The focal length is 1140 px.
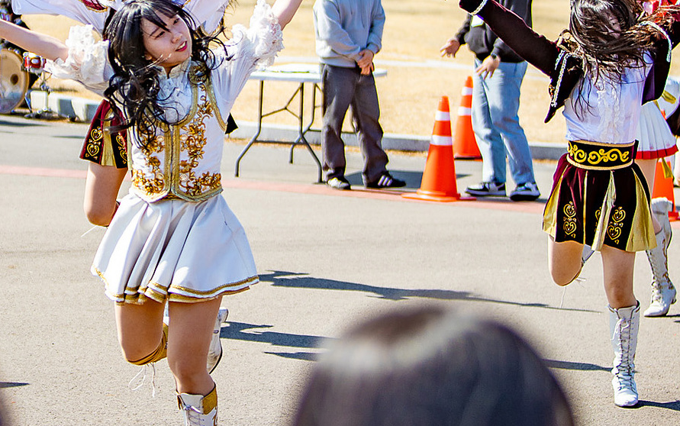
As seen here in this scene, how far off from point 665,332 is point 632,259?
146 cm

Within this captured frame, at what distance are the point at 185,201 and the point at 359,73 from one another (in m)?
6.69

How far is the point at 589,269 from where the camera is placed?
7.96 m

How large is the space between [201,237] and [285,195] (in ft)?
20.6

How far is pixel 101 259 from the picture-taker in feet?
12.9

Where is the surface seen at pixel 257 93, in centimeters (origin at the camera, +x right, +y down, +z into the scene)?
(-118, -171, 1630)

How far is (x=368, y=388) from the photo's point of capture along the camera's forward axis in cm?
116

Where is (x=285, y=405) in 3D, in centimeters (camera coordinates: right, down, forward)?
(-23, 82, 486)

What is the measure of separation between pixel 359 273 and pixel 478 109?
3451 millimetres

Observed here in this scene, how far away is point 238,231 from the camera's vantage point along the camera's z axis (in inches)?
156

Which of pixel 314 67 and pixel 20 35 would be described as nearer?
pixel 20 35

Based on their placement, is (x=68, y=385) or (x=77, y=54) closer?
(x=77, y=54)

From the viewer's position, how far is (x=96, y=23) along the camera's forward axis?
4.67 meters

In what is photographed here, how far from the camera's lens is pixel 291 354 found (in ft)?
18.3

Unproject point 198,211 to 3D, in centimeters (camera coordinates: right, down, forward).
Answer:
(-48, 0, 388)

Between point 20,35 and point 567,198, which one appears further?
point 567,198

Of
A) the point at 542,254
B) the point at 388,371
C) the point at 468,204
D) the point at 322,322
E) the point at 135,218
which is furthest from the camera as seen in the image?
the point at 468,204

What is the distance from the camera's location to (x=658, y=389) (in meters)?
5.35

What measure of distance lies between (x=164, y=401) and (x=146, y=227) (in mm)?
1309

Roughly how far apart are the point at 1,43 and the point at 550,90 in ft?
38.8

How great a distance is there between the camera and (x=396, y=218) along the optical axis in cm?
929

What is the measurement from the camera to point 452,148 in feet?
32.9

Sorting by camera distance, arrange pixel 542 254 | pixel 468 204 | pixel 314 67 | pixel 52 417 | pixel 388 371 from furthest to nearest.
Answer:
pixel 314 67 > pixel 468 204 > pixel 542 254 > pixel 52 417 > pixel 388 371
